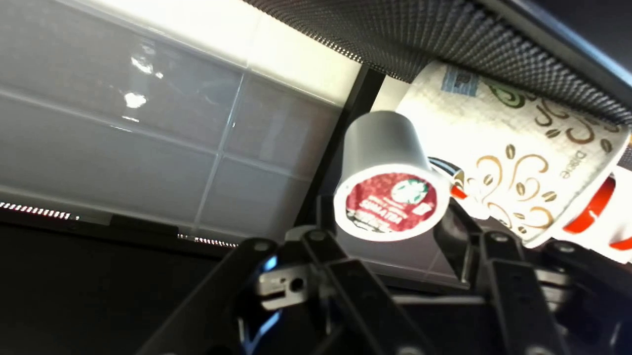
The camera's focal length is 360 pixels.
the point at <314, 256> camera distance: 11.0 centimeters
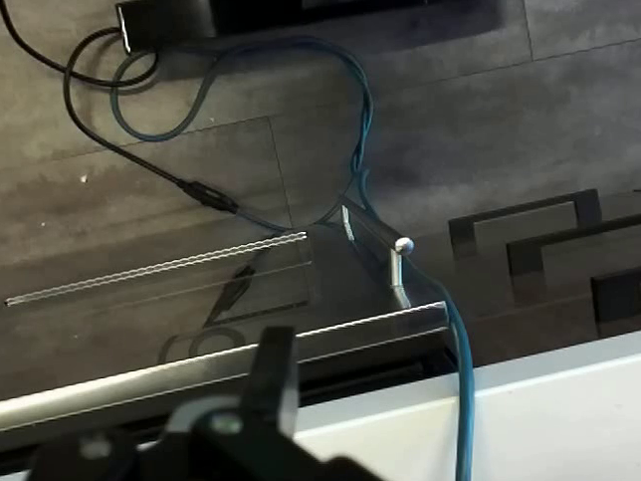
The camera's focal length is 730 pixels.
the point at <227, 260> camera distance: 106.1 centimeters
